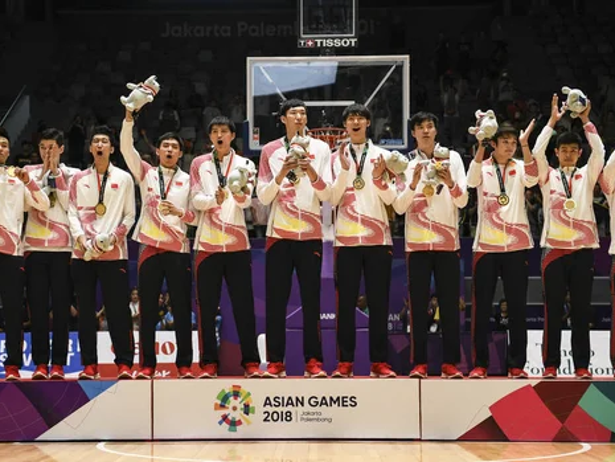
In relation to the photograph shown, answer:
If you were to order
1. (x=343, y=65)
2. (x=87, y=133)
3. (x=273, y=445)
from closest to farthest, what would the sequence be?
1. (x=273, y=445)
2. (x=343, y=65)
3. (x=87, y=133)

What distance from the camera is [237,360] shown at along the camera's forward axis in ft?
31.7

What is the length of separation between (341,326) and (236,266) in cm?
92

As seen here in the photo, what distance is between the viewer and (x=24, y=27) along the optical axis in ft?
61.9

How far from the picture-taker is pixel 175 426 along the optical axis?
283 inches

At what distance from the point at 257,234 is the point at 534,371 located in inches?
177

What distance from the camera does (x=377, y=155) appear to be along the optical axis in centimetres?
732

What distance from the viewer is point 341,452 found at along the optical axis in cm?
663

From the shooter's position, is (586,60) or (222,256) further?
(586,60)

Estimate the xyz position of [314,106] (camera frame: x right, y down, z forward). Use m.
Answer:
(0.06, -1.19, 9.26)

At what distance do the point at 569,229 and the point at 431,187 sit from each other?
1.17 meters

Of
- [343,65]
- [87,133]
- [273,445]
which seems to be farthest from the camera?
[87,133]

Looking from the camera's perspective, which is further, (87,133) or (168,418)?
(87,133)

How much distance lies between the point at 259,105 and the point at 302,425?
3363 mm

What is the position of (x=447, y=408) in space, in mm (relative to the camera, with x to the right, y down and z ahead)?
(1037, 1311, 7156)

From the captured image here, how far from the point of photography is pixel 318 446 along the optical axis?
6881 mm

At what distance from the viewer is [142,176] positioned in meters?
7.48

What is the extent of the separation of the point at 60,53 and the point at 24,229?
11.1 metres

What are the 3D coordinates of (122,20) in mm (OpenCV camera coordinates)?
(-3743, -4251, 19439)

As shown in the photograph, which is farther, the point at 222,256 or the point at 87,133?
the point at 87,133

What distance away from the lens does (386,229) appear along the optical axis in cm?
727

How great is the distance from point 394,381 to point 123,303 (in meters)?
2.13

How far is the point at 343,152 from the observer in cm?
715
